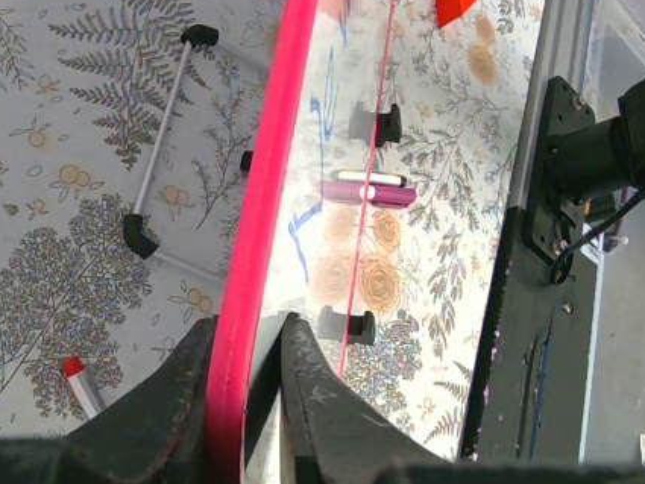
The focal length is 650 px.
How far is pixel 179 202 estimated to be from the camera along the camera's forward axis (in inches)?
14.69

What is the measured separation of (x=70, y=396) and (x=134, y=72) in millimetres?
188

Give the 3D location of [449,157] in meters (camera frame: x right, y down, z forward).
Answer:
(0.102, -0.069, 0.547)

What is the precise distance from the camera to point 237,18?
1.423 feet

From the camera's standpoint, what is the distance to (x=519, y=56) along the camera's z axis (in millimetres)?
656

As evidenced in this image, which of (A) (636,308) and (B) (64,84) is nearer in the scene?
(B) (64,84)

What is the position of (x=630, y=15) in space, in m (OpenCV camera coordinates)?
(0.372, -0.275, 0.836)

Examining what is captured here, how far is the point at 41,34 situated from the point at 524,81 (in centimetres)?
46.5

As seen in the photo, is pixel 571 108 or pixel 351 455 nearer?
pixel 351 455

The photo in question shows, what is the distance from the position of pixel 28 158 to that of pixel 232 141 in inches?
5.11

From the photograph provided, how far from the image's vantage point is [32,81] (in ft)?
1.09

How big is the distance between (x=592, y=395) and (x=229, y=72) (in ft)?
1.39

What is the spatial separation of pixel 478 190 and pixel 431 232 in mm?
79

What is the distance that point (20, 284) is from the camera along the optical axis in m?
0.30

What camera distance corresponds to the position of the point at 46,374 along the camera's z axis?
303 mm

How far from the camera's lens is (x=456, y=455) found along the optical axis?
0.47 m

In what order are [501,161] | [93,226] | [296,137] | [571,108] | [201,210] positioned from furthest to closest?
[571,108]
[501,161]
[201,210]
[93,226]
[296,137]

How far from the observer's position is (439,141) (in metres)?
0.54

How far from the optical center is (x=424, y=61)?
55.4cm

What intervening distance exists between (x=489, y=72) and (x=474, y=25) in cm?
4.6

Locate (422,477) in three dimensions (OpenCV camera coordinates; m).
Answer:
(0.005, 0.012, 0.034)

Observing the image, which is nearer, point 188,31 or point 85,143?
point 85,143

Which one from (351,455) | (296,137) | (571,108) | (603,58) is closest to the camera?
(351,455)
